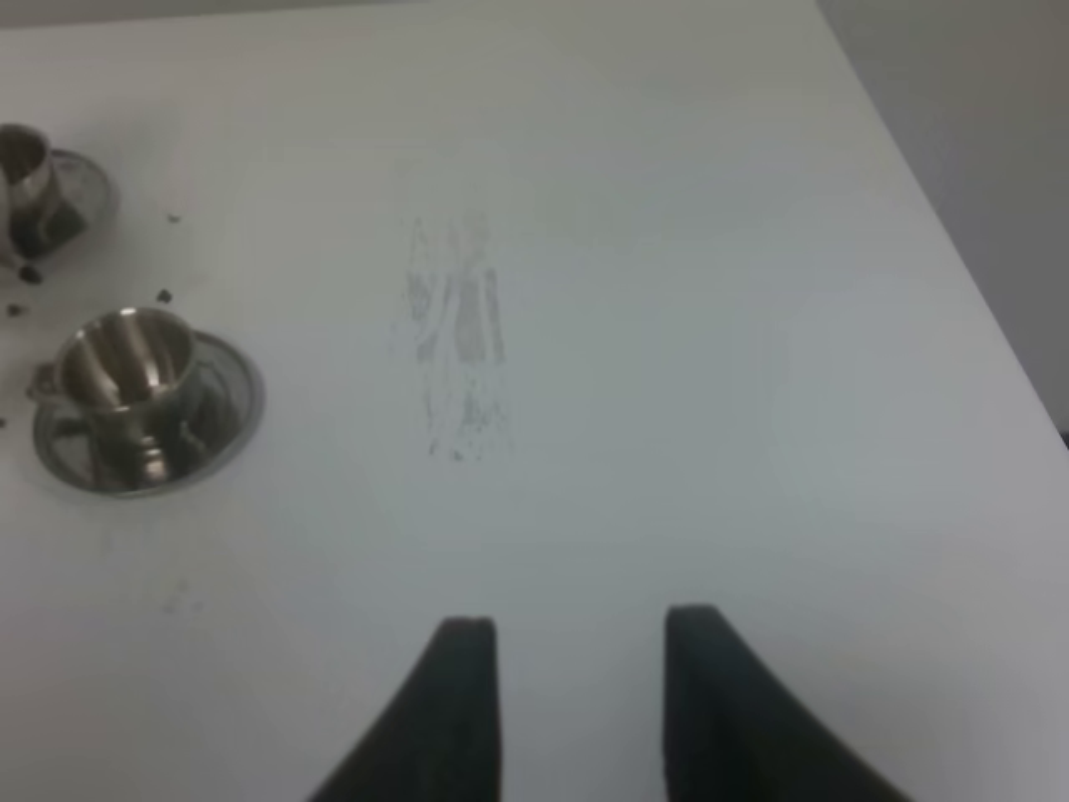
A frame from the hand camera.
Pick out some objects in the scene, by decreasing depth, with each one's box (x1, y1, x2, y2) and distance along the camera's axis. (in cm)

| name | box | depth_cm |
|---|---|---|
| metal saucer | [15, 149, 117, 262] | 55.2 |
| metal saucer | [33, 332, 264, 498] | 45.5 |
| metal cup | [30, 307, 204, 461] | 44.8 |

